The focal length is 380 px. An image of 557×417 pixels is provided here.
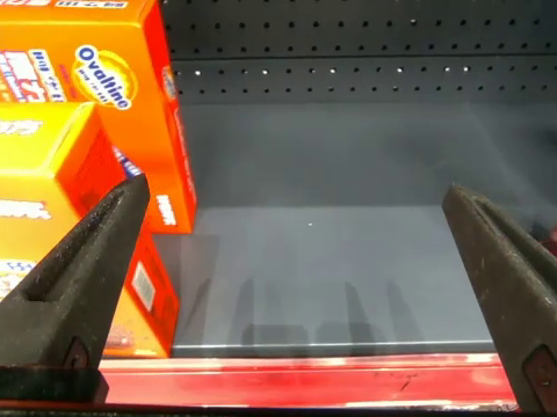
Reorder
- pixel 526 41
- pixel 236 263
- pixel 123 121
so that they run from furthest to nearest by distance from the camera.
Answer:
1. pixel 526 41
2. pixel 236 263
3. pixel 123 121

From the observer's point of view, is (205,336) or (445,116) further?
(445,116)

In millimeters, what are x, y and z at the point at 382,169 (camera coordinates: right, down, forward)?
(102, -38, 374)

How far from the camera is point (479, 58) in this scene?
418 millimetres

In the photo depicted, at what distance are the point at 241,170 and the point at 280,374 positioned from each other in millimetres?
192

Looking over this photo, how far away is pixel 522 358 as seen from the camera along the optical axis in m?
0.09

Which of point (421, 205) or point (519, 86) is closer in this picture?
point (421, 205)

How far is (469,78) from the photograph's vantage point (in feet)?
1.42

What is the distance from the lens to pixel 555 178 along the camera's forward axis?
0.37 m

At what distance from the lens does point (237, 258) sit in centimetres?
30.4

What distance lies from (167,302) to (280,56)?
29.2cm

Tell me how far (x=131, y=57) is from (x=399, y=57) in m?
0.31

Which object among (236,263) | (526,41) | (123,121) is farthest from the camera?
(526,41)

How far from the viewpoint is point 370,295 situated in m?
0.28

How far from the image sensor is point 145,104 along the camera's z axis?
0.770ft

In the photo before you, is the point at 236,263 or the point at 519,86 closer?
the point at 236,263

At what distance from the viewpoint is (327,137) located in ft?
1.33

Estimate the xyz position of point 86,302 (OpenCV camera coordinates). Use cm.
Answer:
(-4.3, 2.1, 8.4)

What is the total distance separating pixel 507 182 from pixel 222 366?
0.31 metres

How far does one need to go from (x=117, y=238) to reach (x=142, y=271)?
104 mm

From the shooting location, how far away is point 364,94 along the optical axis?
44.2cm

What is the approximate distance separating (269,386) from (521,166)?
0.32 m

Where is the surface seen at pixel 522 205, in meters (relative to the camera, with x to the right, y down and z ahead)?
(0.222, -0.003, 0.348)
